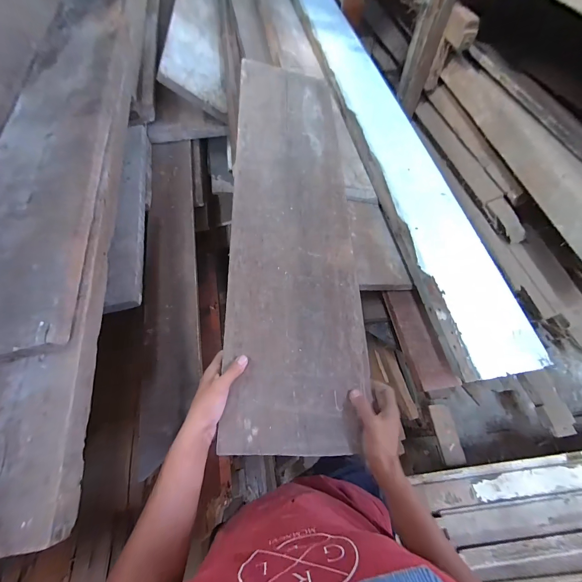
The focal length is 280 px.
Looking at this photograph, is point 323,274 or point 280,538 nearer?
point 280,538

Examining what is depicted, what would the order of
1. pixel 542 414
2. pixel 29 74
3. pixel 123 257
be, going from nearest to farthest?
pixel 123 257 < pixel 29 74 < pixel 542 414

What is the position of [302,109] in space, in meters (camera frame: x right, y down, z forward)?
(0.034, -0.544, 0.840)

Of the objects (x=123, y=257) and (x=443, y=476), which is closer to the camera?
(x=123, y=257)

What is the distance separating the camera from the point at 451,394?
6.896ft

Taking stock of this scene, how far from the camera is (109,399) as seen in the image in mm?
847

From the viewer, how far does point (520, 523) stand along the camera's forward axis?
118.7 cm

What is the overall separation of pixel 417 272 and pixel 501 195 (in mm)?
673

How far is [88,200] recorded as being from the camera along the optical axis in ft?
1.94

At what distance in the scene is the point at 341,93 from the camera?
3.391 feet

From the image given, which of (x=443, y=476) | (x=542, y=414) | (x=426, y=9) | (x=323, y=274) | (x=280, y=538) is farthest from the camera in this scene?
(x=542, y=414)

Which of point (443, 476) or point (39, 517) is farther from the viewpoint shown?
point (443, 476)

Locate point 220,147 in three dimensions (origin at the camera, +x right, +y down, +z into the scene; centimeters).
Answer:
(-26.6, -54.4, 106.4)

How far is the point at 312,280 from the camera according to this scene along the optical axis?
0.61m

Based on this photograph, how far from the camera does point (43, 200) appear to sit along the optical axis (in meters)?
0.58

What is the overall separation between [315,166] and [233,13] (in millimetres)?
1028

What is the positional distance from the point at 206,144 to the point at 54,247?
28.33 inches

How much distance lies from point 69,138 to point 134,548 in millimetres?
821

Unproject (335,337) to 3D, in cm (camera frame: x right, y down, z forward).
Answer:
(8.9, 9.4, 56.0)

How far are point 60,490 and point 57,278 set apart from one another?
0.34 metres

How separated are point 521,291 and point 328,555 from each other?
1142 mm

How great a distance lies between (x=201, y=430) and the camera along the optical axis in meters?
0.43

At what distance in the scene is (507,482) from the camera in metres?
1.27
